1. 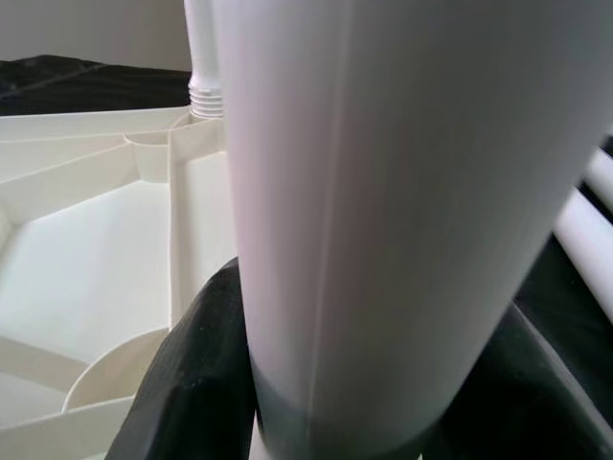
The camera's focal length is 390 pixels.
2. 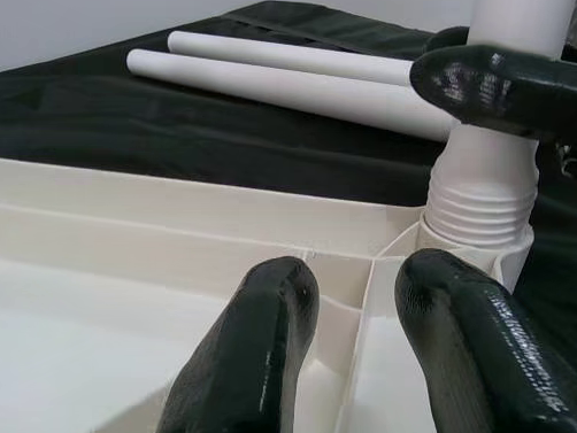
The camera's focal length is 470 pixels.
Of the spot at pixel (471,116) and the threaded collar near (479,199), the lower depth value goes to the spot at pixel (471,116).
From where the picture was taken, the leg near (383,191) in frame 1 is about 0.045 meters away.
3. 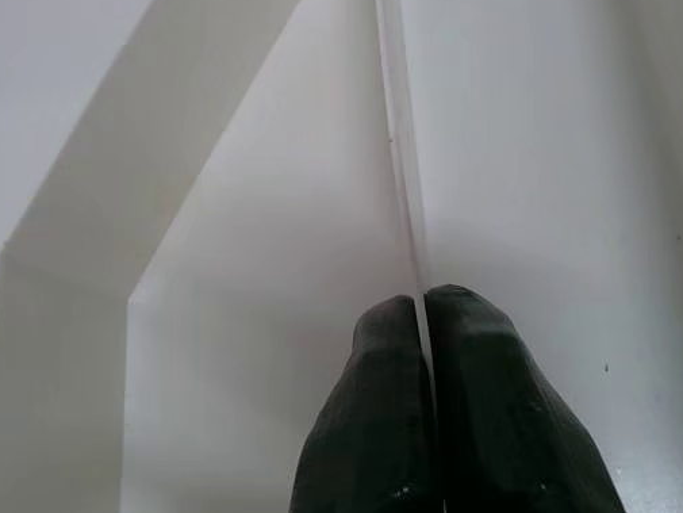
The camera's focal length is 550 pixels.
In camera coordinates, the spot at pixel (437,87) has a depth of 0.147 meters.
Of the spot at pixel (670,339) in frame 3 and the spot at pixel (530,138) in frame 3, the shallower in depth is the spot at pixel (670,339) in frame 3.
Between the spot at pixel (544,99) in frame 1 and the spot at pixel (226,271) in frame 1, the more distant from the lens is the spot at pixel (226,271) in frame 1.
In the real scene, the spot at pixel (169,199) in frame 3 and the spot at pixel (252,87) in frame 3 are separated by 0.041 meters, point to point.
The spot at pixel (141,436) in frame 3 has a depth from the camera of 0.137 meters.
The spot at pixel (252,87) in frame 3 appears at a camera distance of 0.167 meters.
